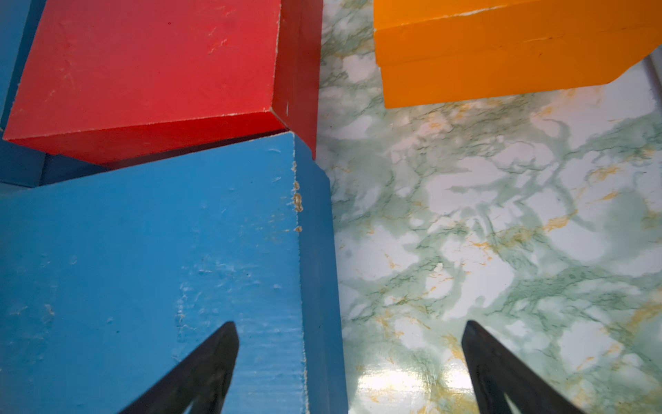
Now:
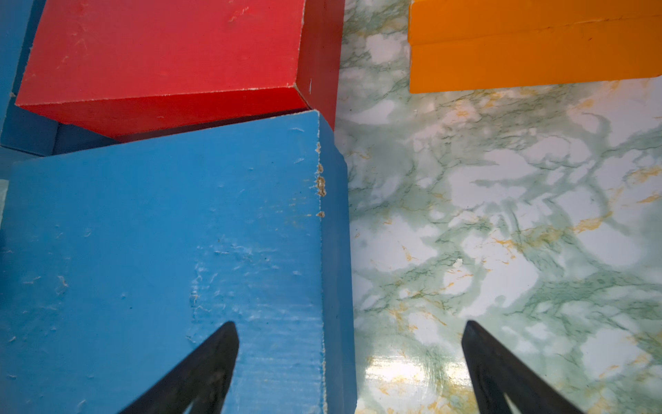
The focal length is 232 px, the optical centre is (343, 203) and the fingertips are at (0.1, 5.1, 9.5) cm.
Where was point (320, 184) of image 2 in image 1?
[297, 200]
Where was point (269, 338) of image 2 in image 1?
[252, 351]
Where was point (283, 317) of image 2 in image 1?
[265, 330]
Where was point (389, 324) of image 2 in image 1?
[376, 332]
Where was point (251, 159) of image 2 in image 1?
[232, 180]
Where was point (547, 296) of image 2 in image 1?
[523, 294]
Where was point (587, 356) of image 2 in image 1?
[564, 350]
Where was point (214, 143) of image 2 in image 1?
[196, 167]
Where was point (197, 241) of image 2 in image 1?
[181, 262]
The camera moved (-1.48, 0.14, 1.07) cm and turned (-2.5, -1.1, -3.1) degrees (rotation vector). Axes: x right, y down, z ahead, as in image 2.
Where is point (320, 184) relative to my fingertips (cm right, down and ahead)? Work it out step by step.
Match in image 1: (297, 200)
Lens distortion: small
Without the rotation = (297, 200) rotated by (2.5, 1.1, 3.1) degrees = (302, 188)
Disparity in x = 302 - 320 = -18 px
Pixels from centre = 302 - 343 = -41 px
Depth = (focal length * move right - pixels from centre * move ahead) / disparity = (232 * (-1.48) - (-41) * 1.07) / (-18) = (-343.36 - (-43.87)) / (-18) = -299.49 / (-18) = 16.6 cm
Right of the camera = (x - centre x) * depth / focal length = (320 - 343) * 16.6 / 232 = -1.6 cm
Down from the camera = (y - centre y) * depth / focal length = (184 - 203) * 16.6 / 232 = -1.4 cm
From the fingertips = (right, down, depth) - fingertips = (-1.6, -1.4, 16.6) - (0.1, 5.1, 9.5) = (-1.7, -6.5, 7.1) cm
Would the fingertips close on that exact spot? no
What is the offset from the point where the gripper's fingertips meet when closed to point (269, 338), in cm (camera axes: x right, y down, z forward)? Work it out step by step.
Match in image 1: (252, 351)
Lens distortion: small
Without the rotation = (252, 351) rotated by (2.5, 1.1, 3.1) degrees = (252, 331)
Disparity in x = 252 - 269 = -17 px
Pixels from centre = 252 - 343 = -91 px
Depth = (focal length * move right - pixels from centre * move ahead) / disparity = (232 * (-1.48) - (-91) * 1.07) / (-17) = (-343.36 - (-97.37)) / (-17) = -245.99 / (-17) = 14.5 cm
Right of the camera: about -4.7 cm
Down from the camera: about 7.9 cm
From the fingertips = (right, down, depth) - fingertips = (-4.7, 7.9, 14.5) - (0.1, 5.1, 9.5) = (-4.8, 2.8, 5.0) cm
Would the fingertips close on that exact spot? no
